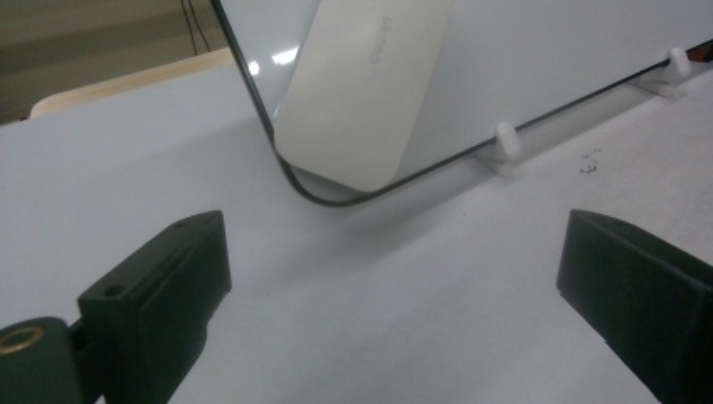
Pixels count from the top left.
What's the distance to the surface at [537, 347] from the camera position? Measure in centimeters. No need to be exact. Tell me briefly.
Maybe 17 centimeters.
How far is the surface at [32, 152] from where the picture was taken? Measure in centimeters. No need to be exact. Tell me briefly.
29 centimeters from the camera.
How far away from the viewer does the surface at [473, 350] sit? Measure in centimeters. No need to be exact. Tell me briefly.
Roughly 17 centimeters.
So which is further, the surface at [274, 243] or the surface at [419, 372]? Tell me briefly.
The surface at [274, 243], by depth.
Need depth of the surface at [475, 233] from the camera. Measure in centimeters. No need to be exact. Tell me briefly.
The surface at [475, 233] sits about 21 centimeters away.
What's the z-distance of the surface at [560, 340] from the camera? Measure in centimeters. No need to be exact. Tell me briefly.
Roughly 17 centimeters from the viewpoint.
